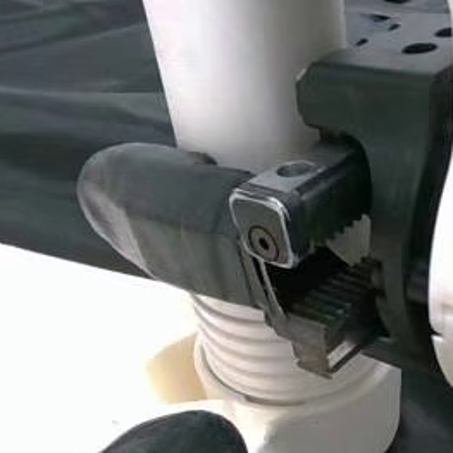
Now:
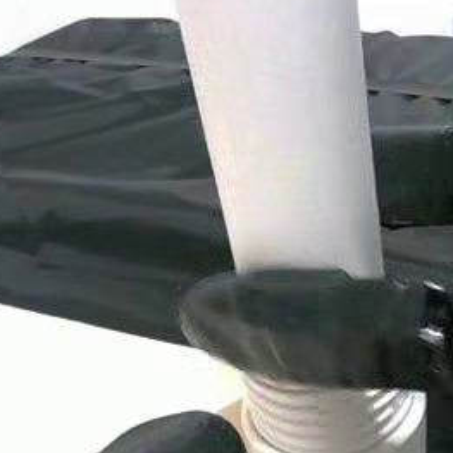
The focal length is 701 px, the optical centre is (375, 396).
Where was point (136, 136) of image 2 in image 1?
[80, 50]
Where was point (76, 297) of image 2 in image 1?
[10, 216]
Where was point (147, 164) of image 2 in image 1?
[91, 78]
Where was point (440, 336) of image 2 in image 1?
moved
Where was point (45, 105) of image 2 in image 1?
out of view
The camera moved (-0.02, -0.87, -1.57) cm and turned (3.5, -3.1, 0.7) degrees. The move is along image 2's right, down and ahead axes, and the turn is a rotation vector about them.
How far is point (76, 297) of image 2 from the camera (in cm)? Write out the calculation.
Match in image 1: (10, 216)
Lens distortion: small
Without the rotation = (10, 216) rotated by (-3.5, 3.1, -0.7) degrees = (60, 269)
Parallax in y = 269 − 297 = -28 px
Pixels from centre = 269 − 396 = -127 px
Depth = (focal length × move down − pixels from centre × move ahead) ÷ parallax = (701 × (-0.87) − (-127) × (-1.57)) ÷ (-28) = (-609.87 − 199.39) ÷ (-28) = -809.26 ÷ (-28) = 28.9 cm
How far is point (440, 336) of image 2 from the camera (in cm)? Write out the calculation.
Match in image 1: it moved, so can't triangulate
Depth ≈ 13.5 cm
